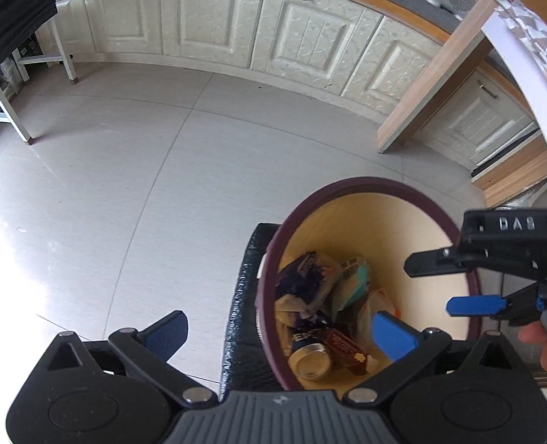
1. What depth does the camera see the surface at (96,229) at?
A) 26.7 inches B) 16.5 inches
A)
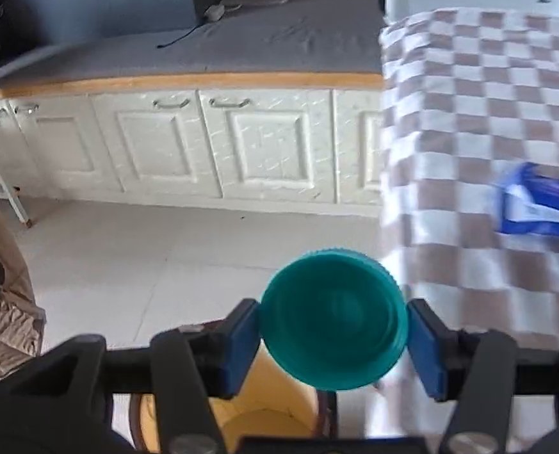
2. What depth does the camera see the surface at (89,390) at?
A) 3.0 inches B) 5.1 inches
A)
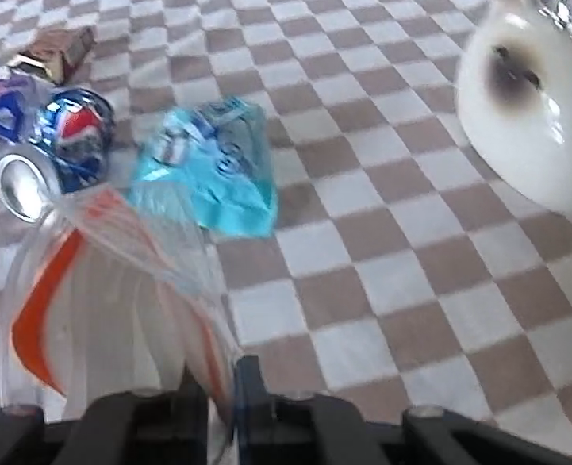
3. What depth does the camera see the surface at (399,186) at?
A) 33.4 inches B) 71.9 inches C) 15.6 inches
C)
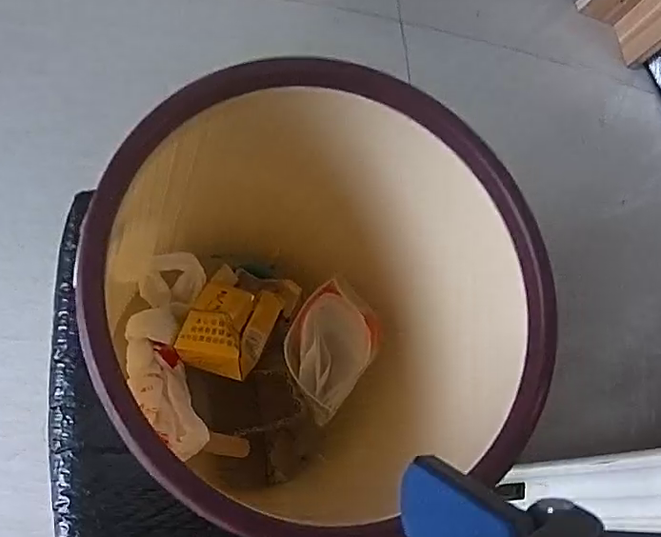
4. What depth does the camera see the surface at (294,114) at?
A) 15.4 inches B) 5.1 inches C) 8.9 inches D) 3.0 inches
A)
